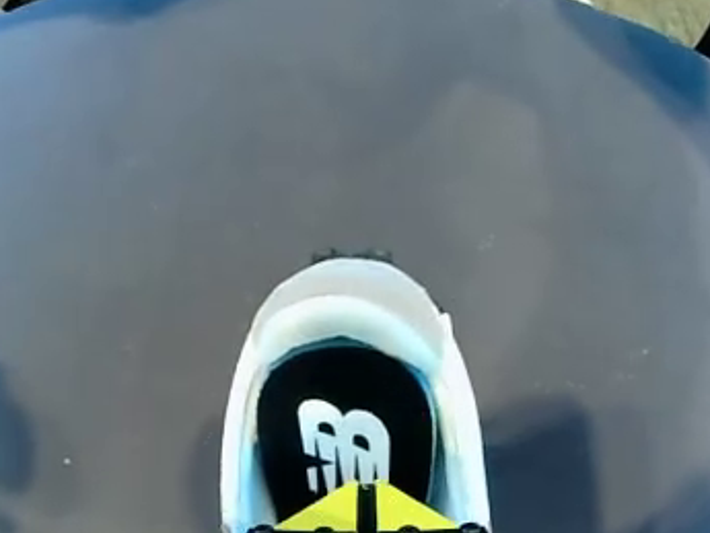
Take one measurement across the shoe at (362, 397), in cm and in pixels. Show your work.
Physical span: about 7.4 cm
Edge pixels: (226, 410), (470, 387)
Span in the image = sqrt((470 - 226)^2 + (410 - 387)^2) = 245 px
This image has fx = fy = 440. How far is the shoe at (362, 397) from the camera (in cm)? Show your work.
Depth = focal length * physical span / span in the image = 440 * 7.4 / 245 = 13.3 cm
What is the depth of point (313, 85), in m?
0.243
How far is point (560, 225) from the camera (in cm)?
23.1
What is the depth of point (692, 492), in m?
0.209
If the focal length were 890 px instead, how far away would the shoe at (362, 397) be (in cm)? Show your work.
Depth = focal length * physical span / span in the image = 890 * 7.4 / 245 = 26.9 cm
